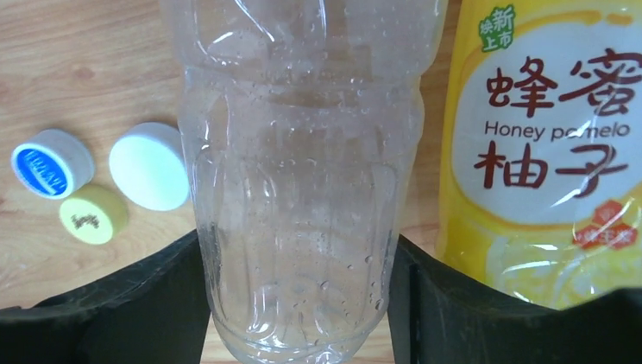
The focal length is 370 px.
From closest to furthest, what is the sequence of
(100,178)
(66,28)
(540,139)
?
(540,139), (66,28), (100,178)

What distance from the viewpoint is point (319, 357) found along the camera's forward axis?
12.1 cm

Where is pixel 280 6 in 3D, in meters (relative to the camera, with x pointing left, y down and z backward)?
(0.012, -0.051, -0.108)

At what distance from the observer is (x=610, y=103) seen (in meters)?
0.09

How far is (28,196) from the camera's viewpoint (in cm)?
19.5

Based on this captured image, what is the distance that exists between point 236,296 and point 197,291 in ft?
0.04

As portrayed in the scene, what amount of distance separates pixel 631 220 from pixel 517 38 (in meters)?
0.06

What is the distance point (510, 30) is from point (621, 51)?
2.3 cm

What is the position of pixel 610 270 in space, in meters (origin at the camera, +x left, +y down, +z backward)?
(-0.083, 0.025, -0.107)

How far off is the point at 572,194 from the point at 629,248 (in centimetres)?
2.4

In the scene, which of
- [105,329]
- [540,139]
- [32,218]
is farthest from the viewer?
[32,218]

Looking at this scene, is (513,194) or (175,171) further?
(175,171)

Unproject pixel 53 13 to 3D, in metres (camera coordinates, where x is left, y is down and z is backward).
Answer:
(0.106, -0.066, -0.144)

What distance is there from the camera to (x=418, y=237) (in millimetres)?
173

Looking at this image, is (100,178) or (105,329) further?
(100,178)

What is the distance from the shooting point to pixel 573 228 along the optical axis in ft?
0.34

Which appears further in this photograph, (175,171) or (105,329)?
(175,171)

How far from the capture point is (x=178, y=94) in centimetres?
15.4

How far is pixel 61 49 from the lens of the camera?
5.96 inches

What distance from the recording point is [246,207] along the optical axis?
0.11 metres

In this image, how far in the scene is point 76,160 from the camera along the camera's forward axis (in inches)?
6.59

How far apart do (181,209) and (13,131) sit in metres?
0.09

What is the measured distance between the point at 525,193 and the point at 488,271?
28 mm
